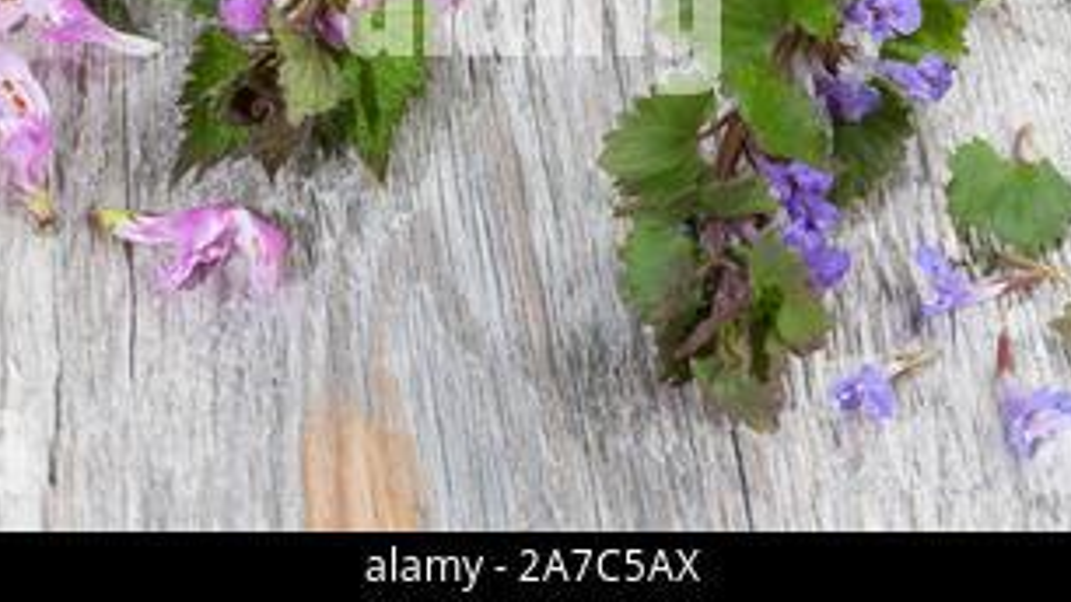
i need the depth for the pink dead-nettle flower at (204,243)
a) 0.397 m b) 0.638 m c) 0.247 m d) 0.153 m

a

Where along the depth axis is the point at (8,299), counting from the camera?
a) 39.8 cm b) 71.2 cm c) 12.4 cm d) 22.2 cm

a

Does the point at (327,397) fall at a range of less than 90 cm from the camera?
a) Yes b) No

a

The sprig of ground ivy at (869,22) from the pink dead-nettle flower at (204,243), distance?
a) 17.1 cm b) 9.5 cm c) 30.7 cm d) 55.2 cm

b

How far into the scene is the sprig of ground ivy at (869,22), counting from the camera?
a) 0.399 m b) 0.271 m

a

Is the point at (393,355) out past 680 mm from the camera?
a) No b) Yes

a

